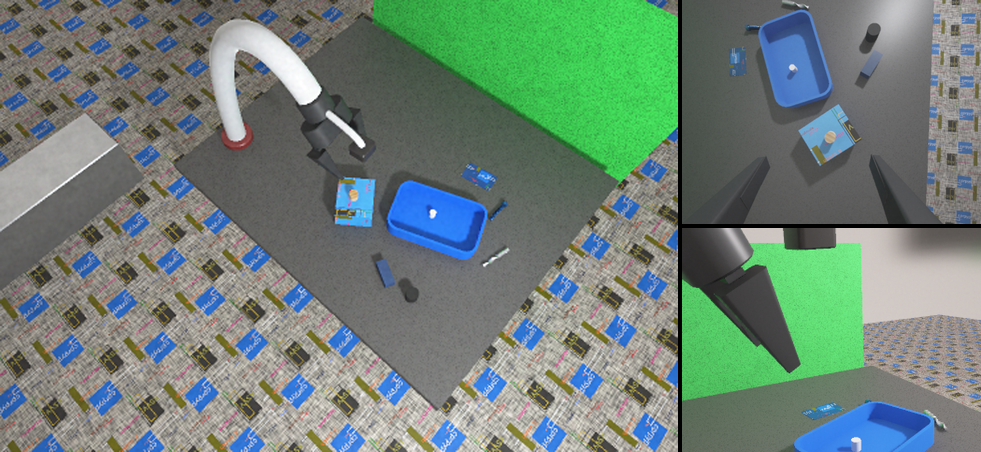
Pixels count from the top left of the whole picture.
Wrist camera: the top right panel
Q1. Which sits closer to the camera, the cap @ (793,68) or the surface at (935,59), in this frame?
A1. the cap @ (793,68)

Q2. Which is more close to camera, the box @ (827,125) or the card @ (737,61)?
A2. the box

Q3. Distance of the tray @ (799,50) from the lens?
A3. about 34.2 cm

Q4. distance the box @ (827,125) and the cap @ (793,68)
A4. about 18.1 cm

